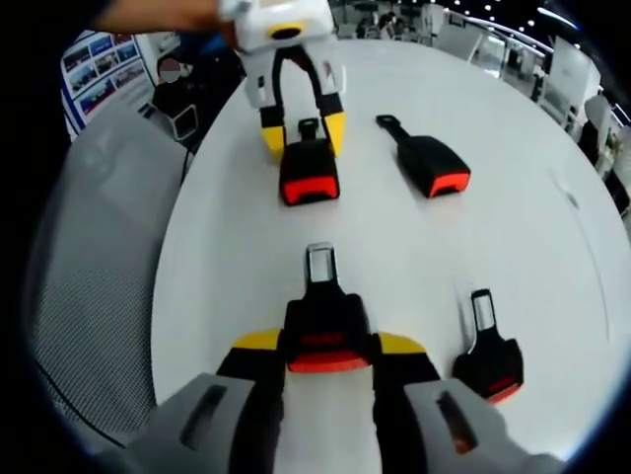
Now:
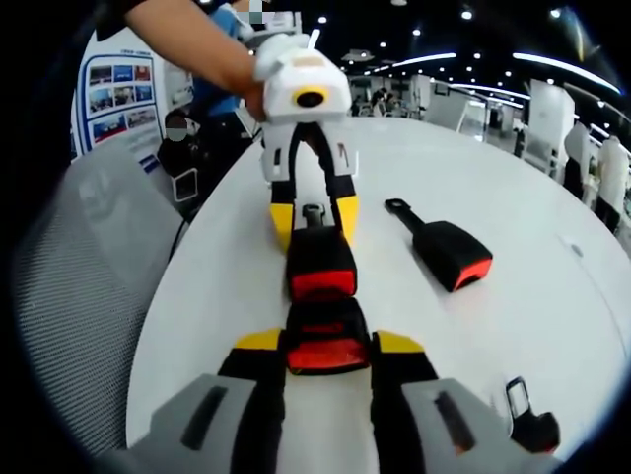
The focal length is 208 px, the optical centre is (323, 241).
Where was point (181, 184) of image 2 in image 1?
[180, 124]
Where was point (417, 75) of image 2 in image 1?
[429, 4]
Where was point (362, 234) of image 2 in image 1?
[350, 145]
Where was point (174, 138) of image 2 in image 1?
[169, 80]
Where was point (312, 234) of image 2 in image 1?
[303, 147]
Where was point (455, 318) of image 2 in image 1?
[430, 223]
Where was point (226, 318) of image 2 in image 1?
[230, 224]
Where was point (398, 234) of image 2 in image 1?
[387, 146]
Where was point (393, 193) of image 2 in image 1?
[386, 109]
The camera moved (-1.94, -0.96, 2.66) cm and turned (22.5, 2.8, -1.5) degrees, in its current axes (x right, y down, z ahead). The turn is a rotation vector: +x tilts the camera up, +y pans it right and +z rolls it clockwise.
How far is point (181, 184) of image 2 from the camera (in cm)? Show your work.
Same point in image 1: (180, 124)
Lens distortion: too large to triangulate
Depth ≈ 140.5 cm
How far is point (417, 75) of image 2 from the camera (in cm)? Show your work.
Same point in image 1: (429, 4)
Lens distortion: too large to triangulate
Depth ≈ 410.4 cm
